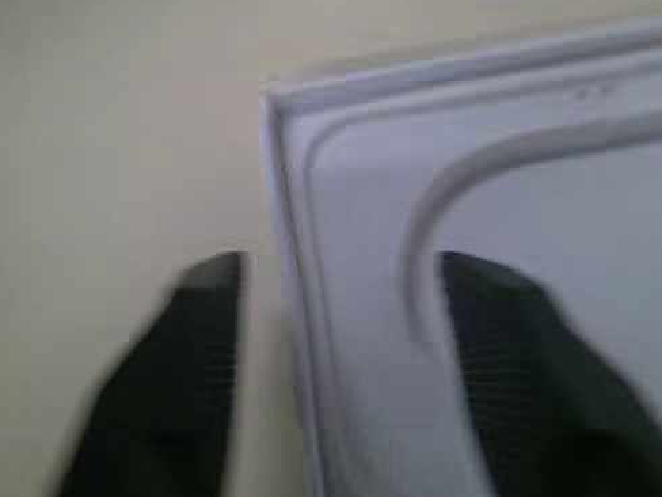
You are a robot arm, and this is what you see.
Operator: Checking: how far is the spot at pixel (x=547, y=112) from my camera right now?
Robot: About 4.9 in
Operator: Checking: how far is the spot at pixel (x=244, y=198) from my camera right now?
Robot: About 4.7 in
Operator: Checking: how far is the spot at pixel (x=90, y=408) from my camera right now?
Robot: About 2.6 in
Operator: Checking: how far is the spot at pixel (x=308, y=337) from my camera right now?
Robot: About 4.3 in
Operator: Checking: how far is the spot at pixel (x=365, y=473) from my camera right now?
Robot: About 3.9 in
